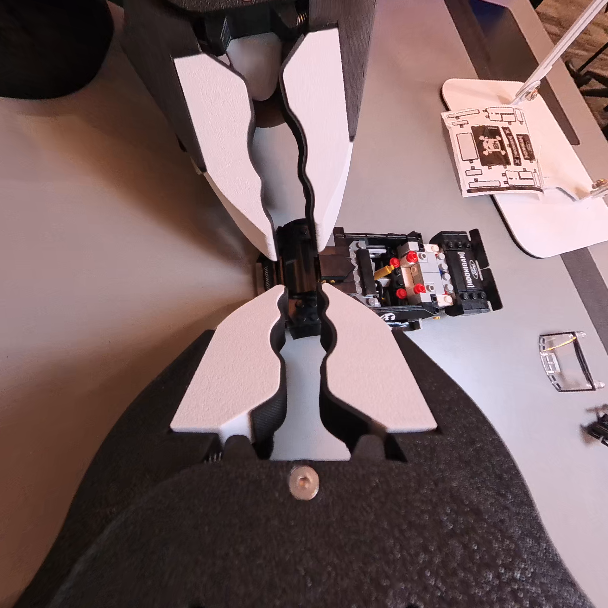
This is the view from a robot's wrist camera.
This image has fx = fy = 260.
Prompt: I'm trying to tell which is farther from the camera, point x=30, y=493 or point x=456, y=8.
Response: point x=456, y=8

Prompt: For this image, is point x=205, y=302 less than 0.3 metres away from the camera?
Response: yes

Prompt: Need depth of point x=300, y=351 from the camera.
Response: 0.169 metres

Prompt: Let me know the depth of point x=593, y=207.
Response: 0.294 metres

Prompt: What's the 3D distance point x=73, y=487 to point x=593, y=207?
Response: 0.516 metres

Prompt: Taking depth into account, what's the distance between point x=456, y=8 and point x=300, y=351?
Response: 0.513 metres

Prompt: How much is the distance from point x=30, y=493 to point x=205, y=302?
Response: 0.118 metres

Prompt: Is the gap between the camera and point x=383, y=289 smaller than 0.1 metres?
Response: no

